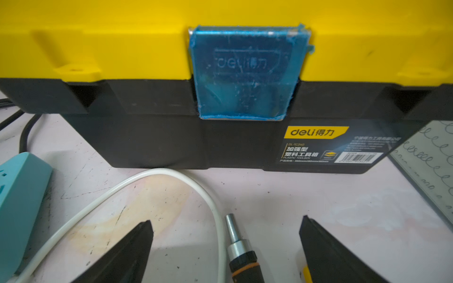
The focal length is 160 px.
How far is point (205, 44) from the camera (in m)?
0.086
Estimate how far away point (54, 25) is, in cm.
8.9
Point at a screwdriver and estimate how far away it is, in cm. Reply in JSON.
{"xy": [244, 265], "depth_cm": 13.1}
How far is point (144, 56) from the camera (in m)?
0.091
